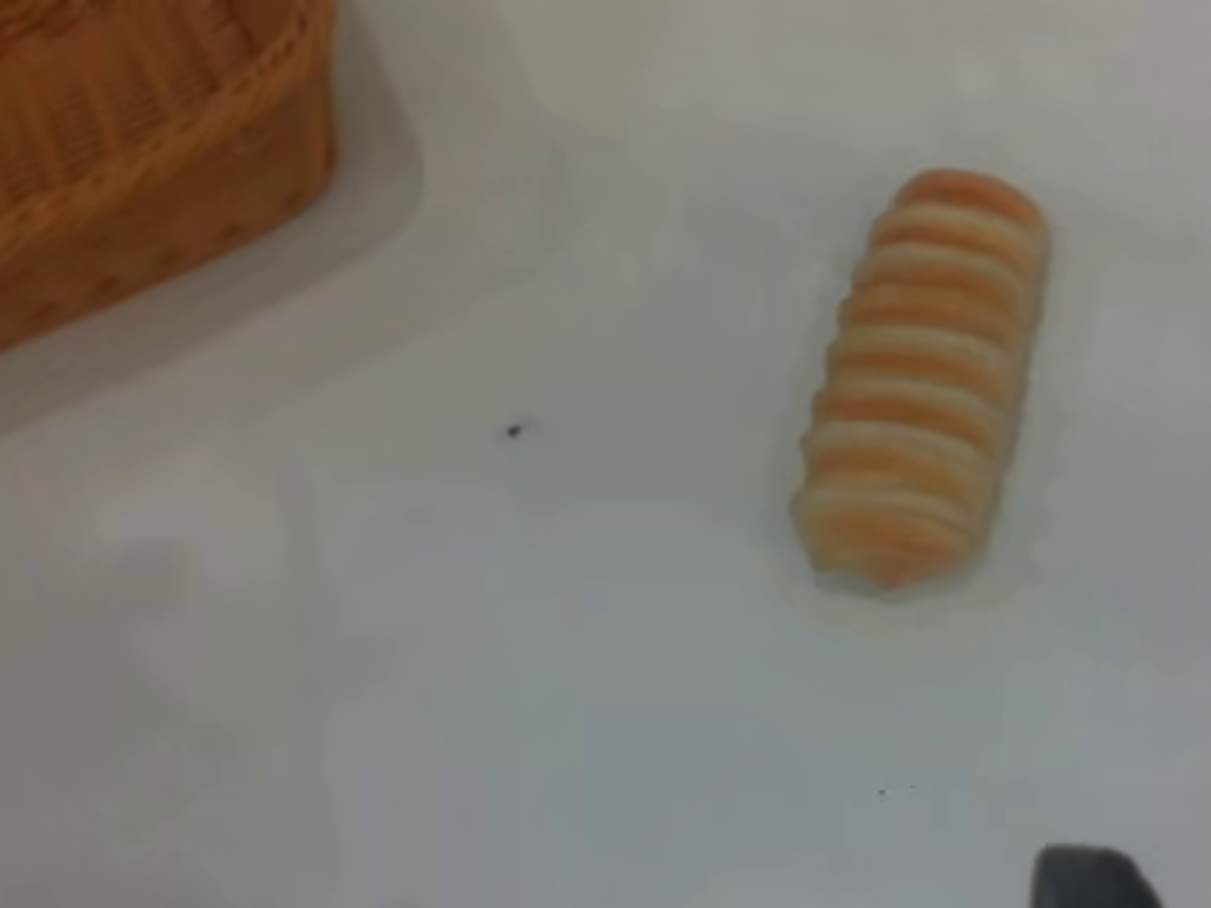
Please, the length of the bread at [916, 409]? Round it. Answer: about 14 cm
Not the length, the width: how wide is the bread at [916, 409]? Round it. Answer: about 6 cm
Camera distance of the bread at [916, 409]? Round it. Answer: about 45 cm
I want to know how far the orange wicker at [147, 133] is from the camera. Round it. Answer: about 52 cm
